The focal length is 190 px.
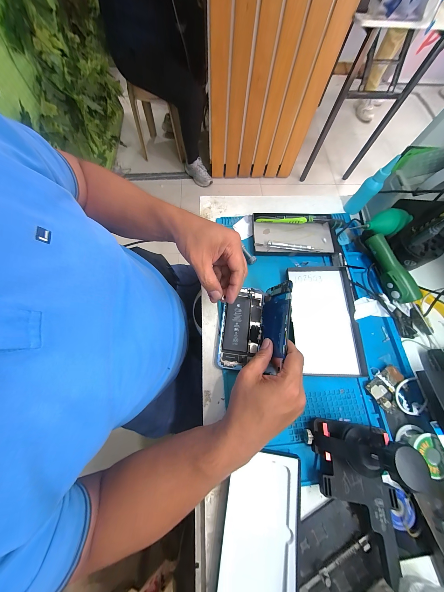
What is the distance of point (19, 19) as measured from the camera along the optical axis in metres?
0.80

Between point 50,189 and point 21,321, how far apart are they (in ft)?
0.43

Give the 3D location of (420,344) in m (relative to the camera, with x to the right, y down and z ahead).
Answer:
(0.369, 0.091, 0.353)

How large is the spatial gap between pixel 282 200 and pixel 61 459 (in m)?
0.55

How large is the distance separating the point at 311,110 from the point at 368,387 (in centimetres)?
153.0

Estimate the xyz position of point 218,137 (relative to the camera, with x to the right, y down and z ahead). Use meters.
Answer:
(-0.023, -1.072, 1.285)

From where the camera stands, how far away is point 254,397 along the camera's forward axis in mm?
228

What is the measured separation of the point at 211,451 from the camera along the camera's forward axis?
223 mm

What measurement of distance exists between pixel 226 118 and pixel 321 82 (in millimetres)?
533

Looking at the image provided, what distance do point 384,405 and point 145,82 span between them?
1825mm

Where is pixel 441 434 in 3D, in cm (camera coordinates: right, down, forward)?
(30.6, 19.2, 26.4)

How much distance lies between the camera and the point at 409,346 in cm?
35.6

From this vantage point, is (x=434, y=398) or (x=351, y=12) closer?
(x=434, y=398)

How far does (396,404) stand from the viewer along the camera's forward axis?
0.30 metres

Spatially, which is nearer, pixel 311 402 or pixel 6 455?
pixel 6 455

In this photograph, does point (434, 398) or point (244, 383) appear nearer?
point (244, 383)

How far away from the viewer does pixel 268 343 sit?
290 millimetres

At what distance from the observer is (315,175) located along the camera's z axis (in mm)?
1556

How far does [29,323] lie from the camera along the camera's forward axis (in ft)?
0.50

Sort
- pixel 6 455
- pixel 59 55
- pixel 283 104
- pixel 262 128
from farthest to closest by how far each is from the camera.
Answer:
pixel 262 128, pixel 283 104, pixel 59 55, pixel 6 455

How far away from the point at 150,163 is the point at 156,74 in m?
0.64

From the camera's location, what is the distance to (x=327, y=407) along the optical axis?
308mm

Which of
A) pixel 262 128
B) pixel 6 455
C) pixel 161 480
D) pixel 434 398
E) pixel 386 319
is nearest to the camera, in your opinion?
pixel 6 455
